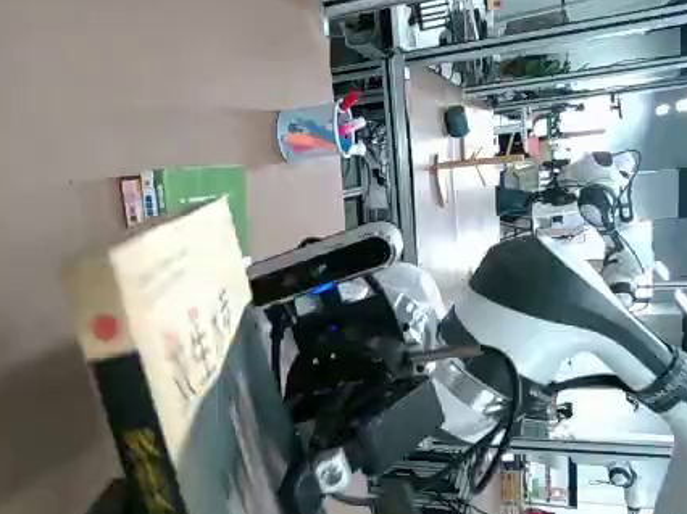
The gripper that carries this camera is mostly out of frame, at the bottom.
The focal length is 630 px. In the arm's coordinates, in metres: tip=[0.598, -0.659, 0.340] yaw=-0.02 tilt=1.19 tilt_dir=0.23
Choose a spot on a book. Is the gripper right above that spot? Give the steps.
Book: pixel (215, 440)
Going straight down, the gripper lands at: (233, 501)
Offset right in the picture: about -0.004 m
Offset up in the picture: about 0.016 m
Picture right, in the arm's axes = (cos(yaw), sin(yaw)) = (cos(-0.02), sin(-0.02)) = (1.000, -0.020)
Picture up, in the arm's axes = (-sin(yaw), cos(yaw)) = (0.020, 1.000)
Move = offset right * picture right + offset up * picture up = -0.004 * (1.000, -0.020) + 0.016 * (0.020, 1.000) = (-0.004, 0.016) m
Target = tip + move = (0.598, -0.659) + (-0.004, 0.016) = (0.594, -0.643) m
Length of the move = sqrt((-0.004)^2 + 0.016^2) = 0.016 m
Lined up (within 0.02 m)? 0.016 < 0.02, so yes
